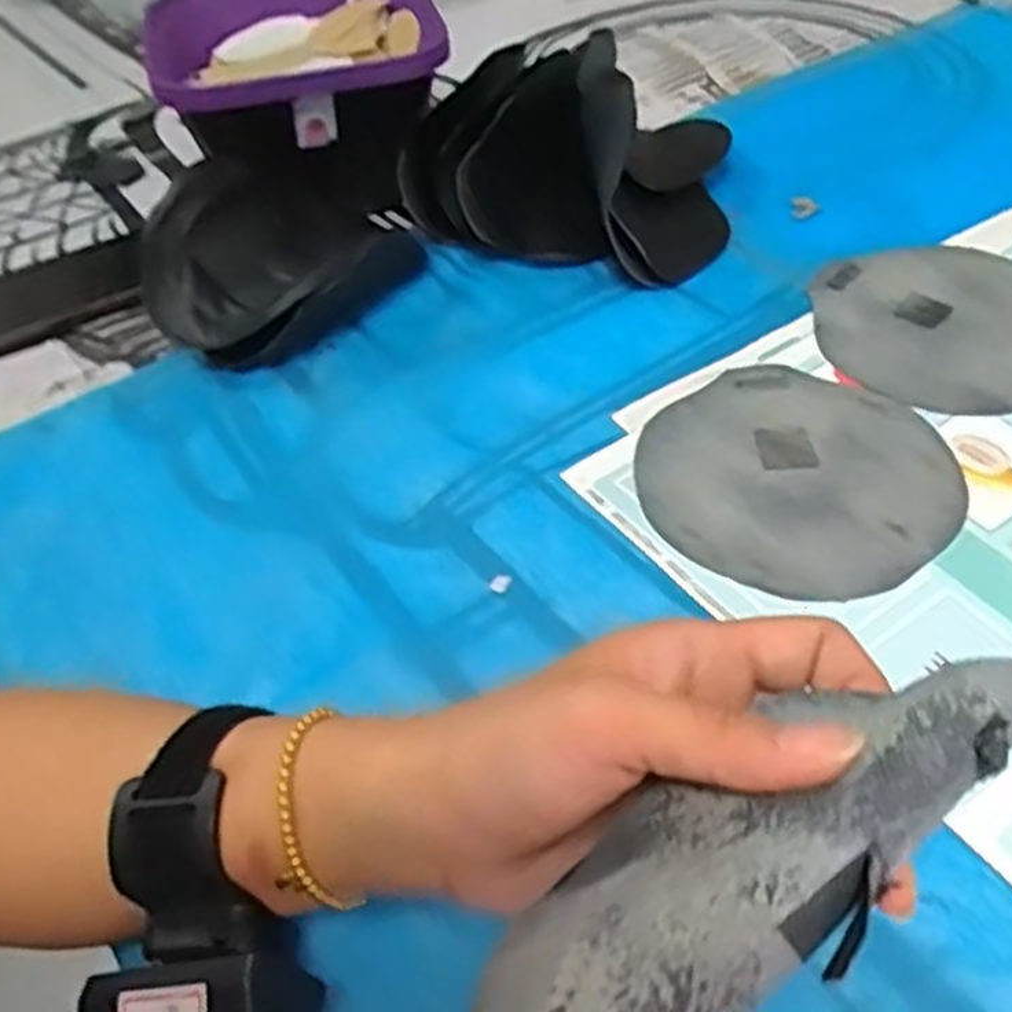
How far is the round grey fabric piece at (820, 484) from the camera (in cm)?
46.4
